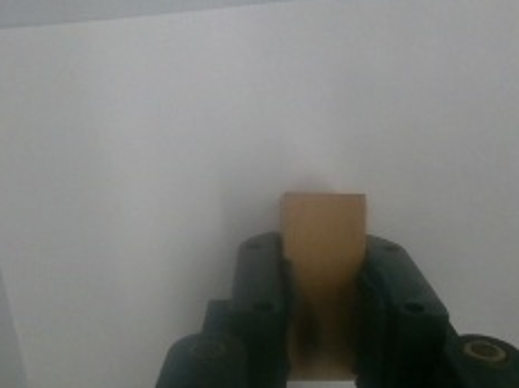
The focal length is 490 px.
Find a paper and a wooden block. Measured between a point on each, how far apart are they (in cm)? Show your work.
Paper: pixel (445, 102), depth ~ 11.2 cm
Wooden block: pixel (321, 217), depth ~ 8.9 cm
Offset across the image ~ 4.2 cm
Depth offset = 11.2 - 8.9 = 2.3 cm
Total distance = sqrt(offset across the image**2 + depth offset**2) = sqrt(4.2**2 + 2.3**2) = 4.8 cm
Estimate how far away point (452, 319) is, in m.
0.118
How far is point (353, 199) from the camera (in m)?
0.088
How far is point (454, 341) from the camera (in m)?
0.075
